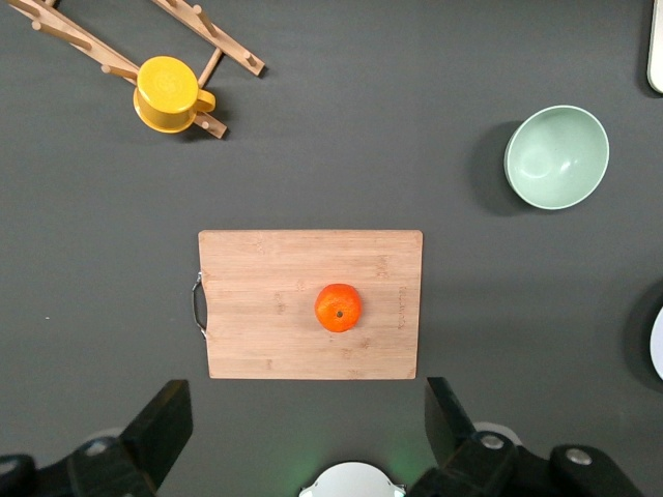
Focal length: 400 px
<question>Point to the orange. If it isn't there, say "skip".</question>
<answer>(x=339, y=308)</answer>
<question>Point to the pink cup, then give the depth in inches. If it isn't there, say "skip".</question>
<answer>skip</answer>
